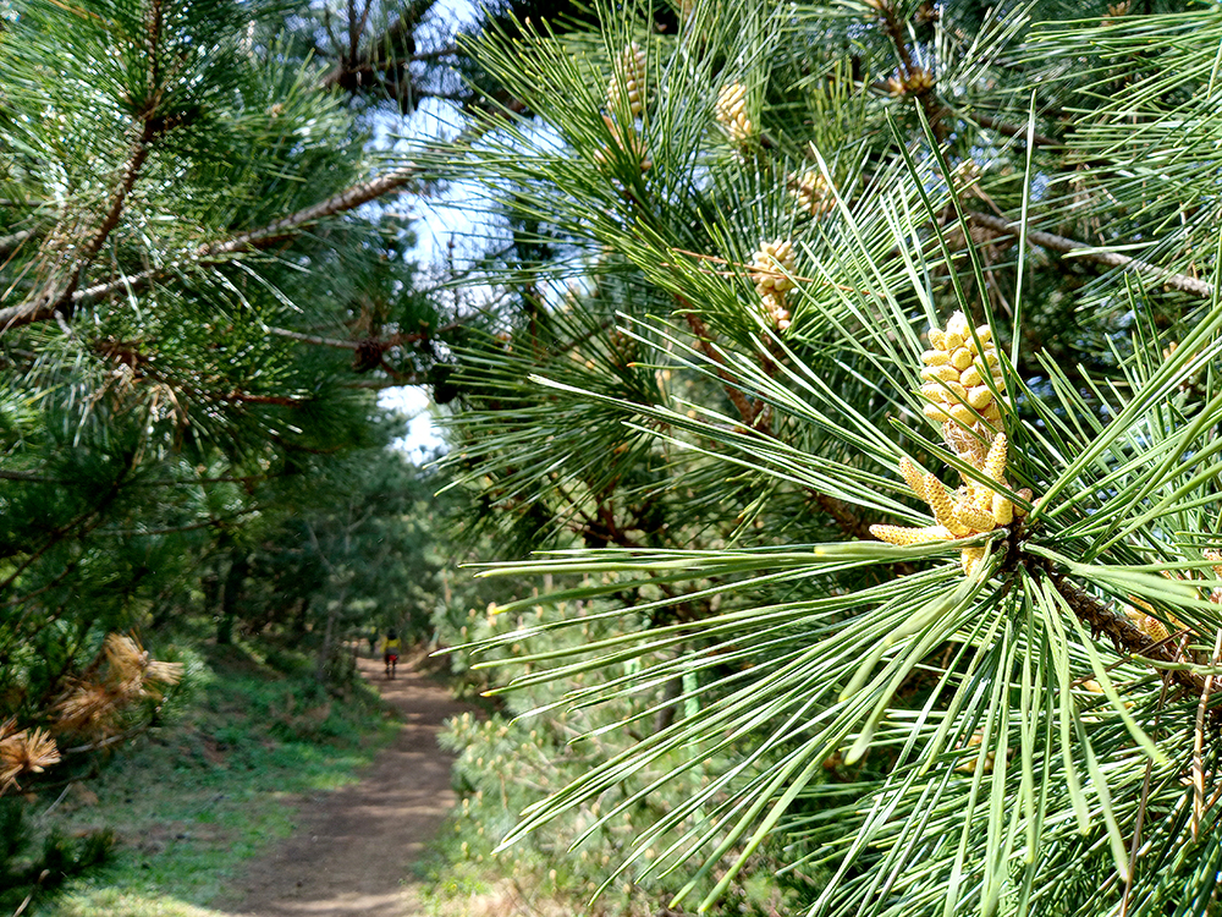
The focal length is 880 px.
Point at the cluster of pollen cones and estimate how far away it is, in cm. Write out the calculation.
Position in the image: (968, 441)
Endpoints: (961, 312), (963, 571)
Size in pixels = sqrt((963 - 961)^2 + (571 - 312)^2) = 259 px
True size: about 6.7 cm
Depth = focal length * true size / size in pixels = 880 * 6.7 / 259 = 22.8 cm
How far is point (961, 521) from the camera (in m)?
0.205
